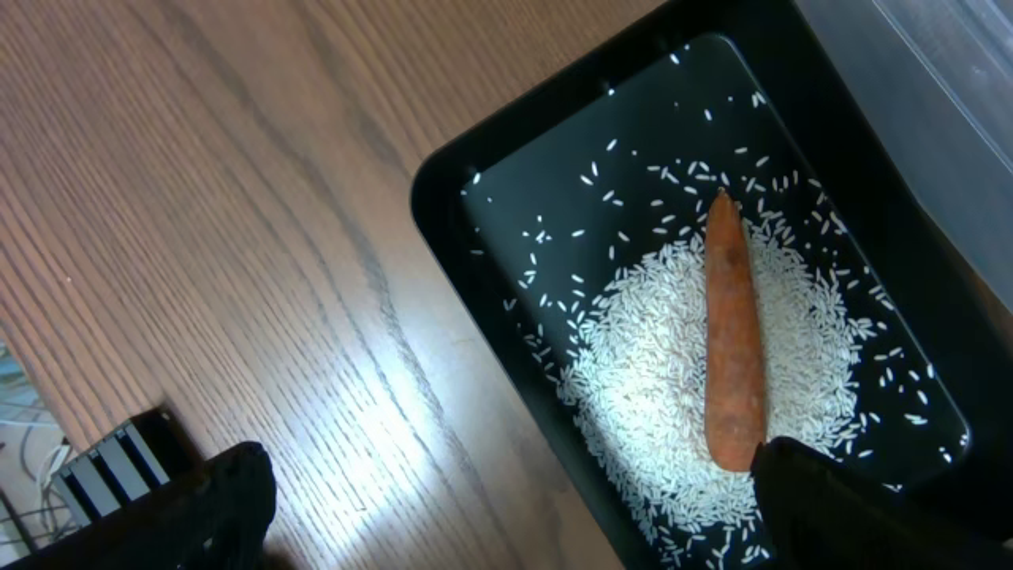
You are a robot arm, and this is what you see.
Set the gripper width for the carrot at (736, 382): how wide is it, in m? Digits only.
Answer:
0.023
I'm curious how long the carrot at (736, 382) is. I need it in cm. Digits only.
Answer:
12.4
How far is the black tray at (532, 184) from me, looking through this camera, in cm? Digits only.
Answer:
26.1
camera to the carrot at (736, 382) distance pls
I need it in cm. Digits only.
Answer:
23.3
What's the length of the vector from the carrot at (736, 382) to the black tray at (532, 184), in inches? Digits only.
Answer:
5.3
